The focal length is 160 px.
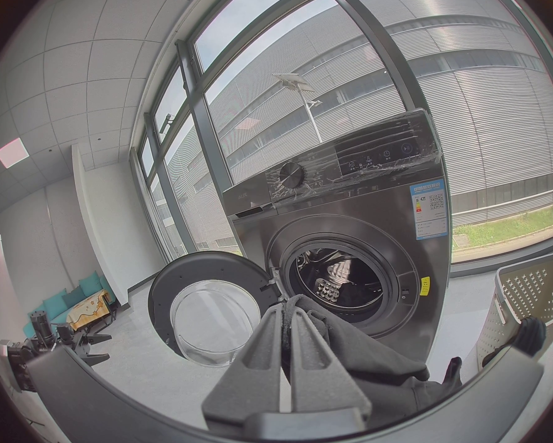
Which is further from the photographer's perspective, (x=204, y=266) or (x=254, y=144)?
(x=254, y=144)

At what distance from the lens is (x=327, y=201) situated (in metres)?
0.335

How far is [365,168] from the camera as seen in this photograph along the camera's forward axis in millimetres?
262

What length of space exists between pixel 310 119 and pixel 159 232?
345.1 centimetres

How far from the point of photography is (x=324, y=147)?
30.4 centimetres

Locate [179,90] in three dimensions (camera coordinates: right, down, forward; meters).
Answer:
(-1.196, -1.600, 1.453)

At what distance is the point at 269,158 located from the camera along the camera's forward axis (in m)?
1.157

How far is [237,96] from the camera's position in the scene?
1.124 m

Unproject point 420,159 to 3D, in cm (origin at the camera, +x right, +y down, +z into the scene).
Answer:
(24.0, -10.4, 20.2)

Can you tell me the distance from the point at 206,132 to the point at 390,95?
144.4 centimetres

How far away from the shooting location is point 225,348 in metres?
0.416

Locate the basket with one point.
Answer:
[532,297]

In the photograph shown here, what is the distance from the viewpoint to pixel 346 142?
0.905ft

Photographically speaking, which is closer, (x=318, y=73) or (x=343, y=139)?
(x=343, y=139)

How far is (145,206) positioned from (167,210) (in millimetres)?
838

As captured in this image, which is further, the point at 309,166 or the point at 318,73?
the point at 318,73

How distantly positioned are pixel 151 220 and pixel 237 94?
3.021 meters

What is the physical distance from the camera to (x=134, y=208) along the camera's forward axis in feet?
9.184
